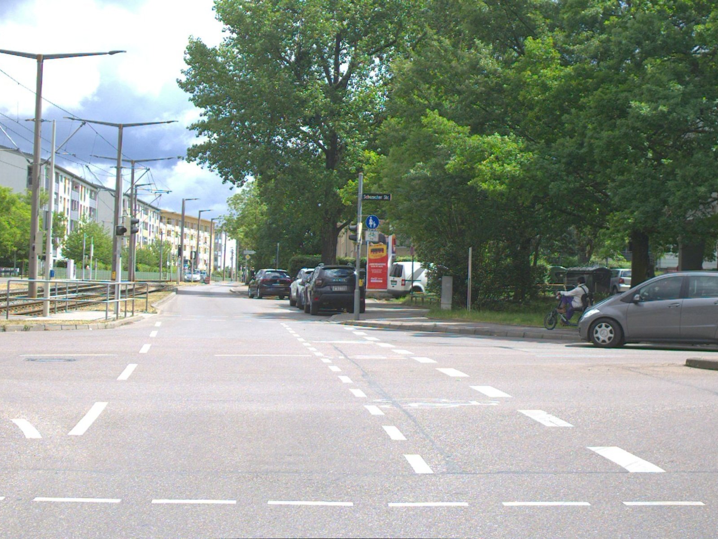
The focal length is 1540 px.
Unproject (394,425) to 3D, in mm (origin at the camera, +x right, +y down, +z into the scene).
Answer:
(314, 1381, 13761)

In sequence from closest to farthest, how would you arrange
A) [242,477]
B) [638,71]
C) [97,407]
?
[242,477] → [97,407] → [638,71]

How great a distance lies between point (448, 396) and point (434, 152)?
33.2m

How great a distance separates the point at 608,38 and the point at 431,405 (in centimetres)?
2866

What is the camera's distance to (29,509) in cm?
900

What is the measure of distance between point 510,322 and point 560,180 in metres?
4.14

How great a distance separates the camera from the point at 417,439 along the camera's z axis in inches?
501

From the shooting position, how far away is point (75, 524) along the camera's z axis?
333 inches

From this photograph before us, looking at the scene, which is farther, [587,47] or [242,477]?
[587,47]

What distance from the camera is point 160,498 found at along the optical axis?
372 inches

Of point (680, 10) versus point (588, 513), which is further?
point (680, 10)

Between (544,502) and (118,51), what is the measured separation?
5310cm

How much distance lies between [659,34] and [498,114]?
12.4 m

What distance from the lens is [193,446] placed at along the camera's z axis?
1200cm

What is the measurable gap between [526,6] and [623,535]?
134 ft

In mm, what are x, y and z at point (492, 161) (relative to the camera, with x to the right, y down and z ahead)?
(3757, -3033, 43360)

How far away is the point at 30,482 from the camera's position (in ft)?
32.8

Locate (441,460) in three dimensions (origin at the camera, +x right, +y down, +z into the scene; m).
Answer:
(0.61, 1.40, 11.39)

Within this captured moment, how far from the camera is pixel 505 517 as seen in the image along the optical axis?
897cm

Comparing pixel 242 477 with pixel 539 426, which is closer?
pixel 242 477

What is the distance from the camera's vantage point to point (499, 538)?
8207 millimetres

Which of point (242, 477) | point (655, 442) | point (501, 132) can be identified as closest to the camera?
point (242, 477)

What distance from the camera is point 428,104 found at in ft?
168
